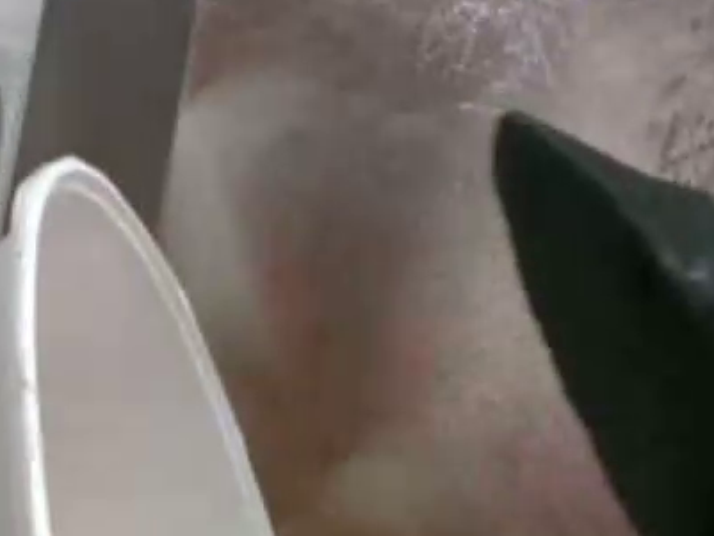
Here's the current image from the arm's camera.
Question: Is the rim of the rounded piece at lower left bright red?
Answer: No, its rim is white.

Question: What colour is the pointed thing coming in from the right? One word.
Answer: Black

Question: What's the distance to the spot near [572, 54] from the camera position?
Answer: Around 30.0 centimeters.

Question: So how far away from us is the spot at pixel [385, 11] in this picture?
Answer: 30.7 centimeters, roughly.

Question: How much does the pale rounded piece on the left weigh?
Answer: Can't tell from the photo.

Question: How far is the spot near [572, 54] away from the spot at pixel [410, 113]?
Answer: The distance is about 5.4 centimeters.

Question: I need to know: is the spot at pixel [458, 13] over 20 centimeters from the camera?
Answer: yes

